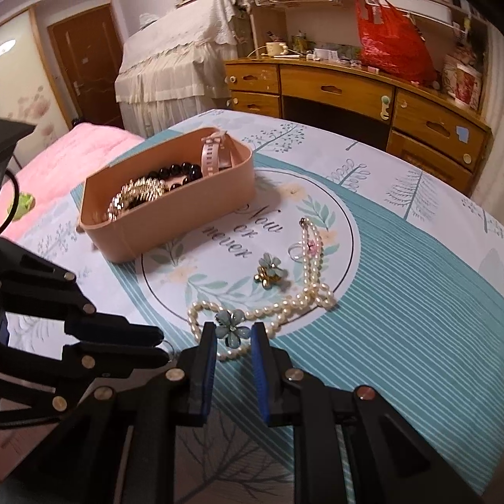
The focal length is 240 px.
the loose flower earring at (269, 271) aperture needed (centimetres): 2.0
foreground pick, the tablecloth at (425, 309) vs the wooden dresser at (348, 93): tablecloth
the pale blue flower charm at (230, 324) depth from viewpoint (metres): 0.138
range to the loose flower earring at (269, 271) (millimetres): 164
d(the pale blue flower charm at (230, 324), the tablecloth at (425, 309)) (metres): 0.147
